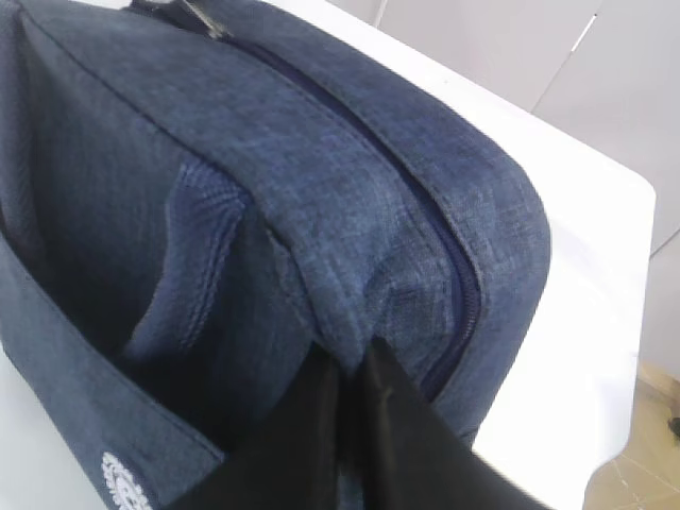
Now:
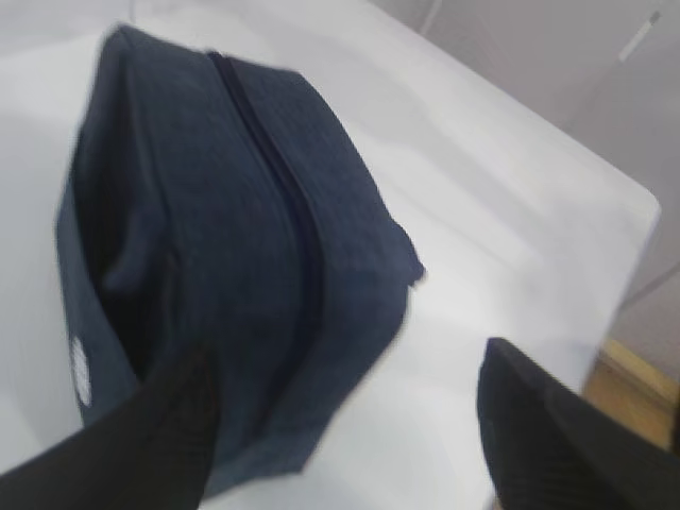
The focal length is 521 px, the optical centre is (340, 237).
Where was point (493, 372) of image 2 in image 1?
on the gripper
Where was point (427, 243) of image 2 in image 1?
hidden
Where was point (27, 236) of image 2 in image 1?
out of view
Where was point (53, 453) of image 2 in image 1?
on the gripper
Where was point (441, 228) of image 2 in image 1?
hidden
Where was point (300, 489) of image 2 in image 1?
out of view
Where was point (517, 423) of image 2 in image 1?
on the gripper
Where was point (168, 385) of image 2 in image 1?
on the gripper
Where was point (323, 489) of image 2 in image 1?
out of view
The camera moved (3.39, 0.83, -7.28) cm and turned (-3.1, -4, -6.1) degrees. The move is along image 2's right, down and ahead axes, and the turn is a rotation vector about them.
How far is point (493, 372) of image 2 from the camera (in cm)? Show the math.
In image 1: it moves with the camera, so can't triangulate
Estimated depth: about 10.7 cm
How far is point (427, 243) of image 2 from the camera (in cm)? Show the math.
In image 1: hidden, so can't triangulate
Estimated depth: about 48.6 cm
